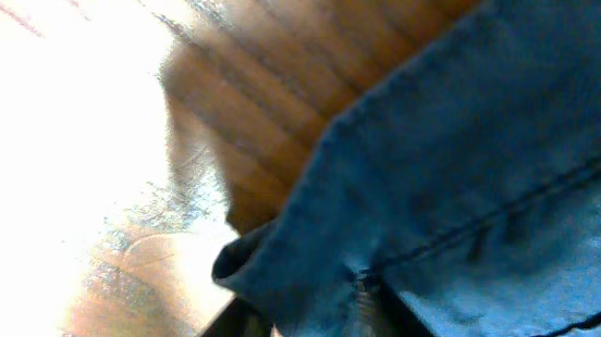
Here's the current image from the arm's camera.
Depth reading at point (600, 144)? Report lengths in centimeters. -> 6.9cm
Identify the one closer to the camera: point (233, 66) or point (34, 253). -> point (233, 66)
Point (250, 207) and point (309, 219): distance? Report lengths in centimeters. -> 1.5cm
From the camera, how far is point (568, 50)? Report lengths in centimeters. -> 5.9cm
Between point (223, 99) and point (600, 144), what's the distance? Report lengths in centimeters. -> 7.6cm
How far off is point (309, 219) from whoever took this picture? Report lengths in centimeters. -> 7.4cm
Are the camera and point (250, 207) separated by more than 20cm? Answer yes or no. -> no
